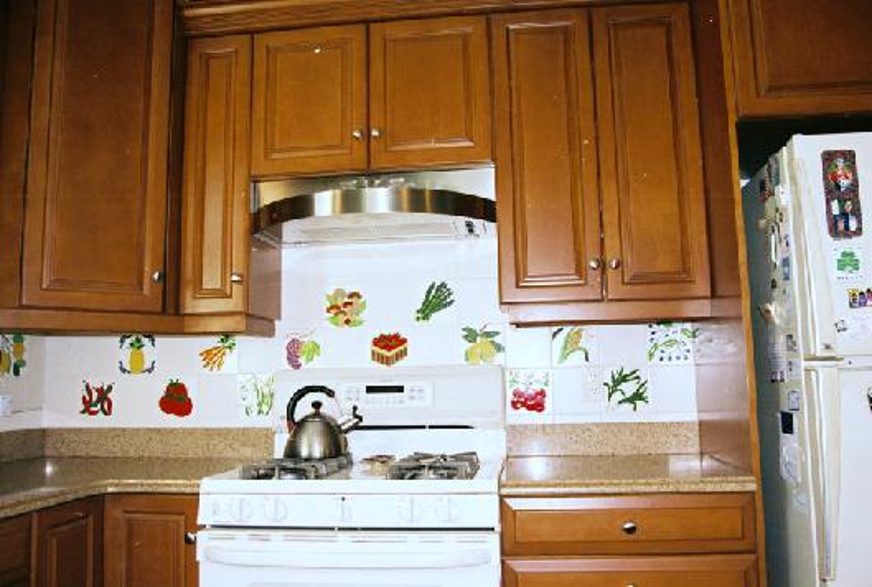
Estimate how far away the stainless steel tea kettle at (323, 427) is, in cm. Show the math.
Endpoints: (285, 420), (362, 420)
Real size ≈ 22.2 cm
Size in pixels = 362 - 285 = 77 px
Focal length ≈ 680 px
Depth = focal length * real size / size in pixels = 680 * 22.2 / 77 = 196.1 cm
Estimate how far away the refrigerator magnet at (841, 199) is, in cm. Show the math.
Endpoints: (838, 149), (846, 238)
Real size ≈ 20.6 cm
Size in pixels = sqrt((846 - 838)^2 + (238 - 149)^2) = 89 px
Depth = focal length * real size / size in pixels = 680 * 20.6 / 89 = 157.4 cm
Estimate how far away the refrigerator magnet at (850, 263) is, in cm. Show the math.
Endpoints: (845, 247), (845, 278)
Real size ≈ 7.2 cm
Size in pixels = 278 - 247 = 31 px
Depth = focal length * real size / size in pixels = 680 * 7.2 / 31 = 157.9 cm
